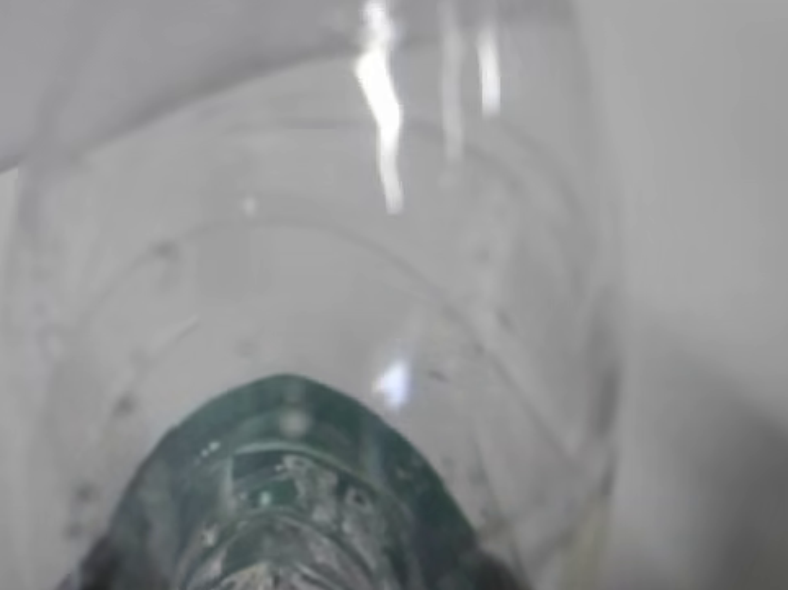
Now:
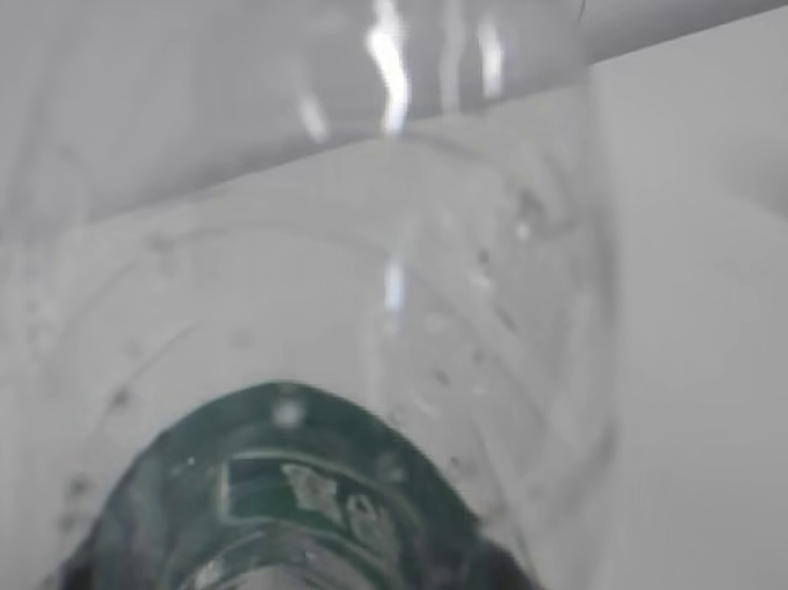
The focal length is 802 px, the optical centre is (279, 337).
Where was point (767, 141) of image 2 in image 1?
[604, 94]
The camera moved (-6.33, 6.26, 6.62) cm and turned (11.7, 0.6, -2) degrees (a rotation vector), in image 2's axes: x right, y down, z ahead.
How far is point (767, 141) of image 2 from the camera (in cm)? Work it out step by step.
Same point in image 1: (604, 94)
Lens distortion: small
Corrected for the turn = (604, 94) rotated by (-11.7, -0.6, 2) degrees = (587, 276)
Disparity in x = 587 - 767 = -180 px
Pixels from centre = 587 - 279 = 308 px
Depth = (focal length * move right - pixels from centre * move ahead) / disparity = (802 * (-6.33) - 308 * 6.62) / (-180) = (-5076.66 - 2038.96) / (-180) = -7115.62 / (-180) = 39.5 cm
